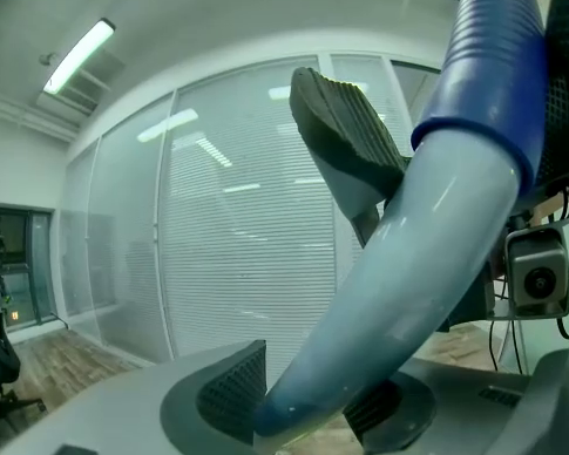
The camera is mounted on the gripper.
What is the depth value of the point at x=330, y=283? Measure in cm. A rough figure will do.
91cm
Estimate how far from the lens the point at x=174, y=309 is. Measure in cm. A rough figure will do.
108cm
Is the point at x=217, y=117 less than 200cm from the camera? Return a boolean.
true
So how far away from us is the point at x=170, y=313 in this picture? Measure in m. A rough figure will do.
1.08m
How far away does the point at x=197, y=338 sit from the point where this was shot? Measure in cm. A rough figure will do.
102cm
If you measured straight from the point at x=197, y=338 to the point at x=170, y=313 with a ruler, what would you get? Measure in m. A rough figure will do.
0.28m
